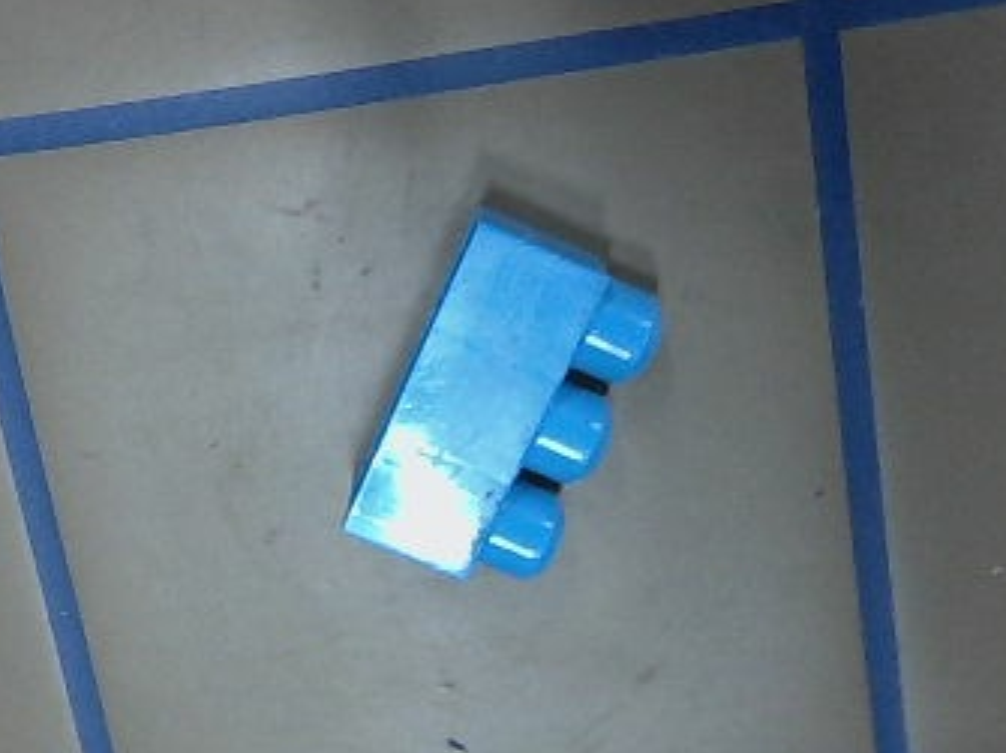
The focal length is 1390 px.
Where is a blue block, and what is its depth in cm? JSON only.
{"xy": [530, 310], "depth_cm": 36.2}
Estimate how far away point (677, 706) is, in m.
0.421
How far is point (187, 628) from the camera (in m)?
0.422
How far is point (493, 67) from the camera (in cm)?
37.9
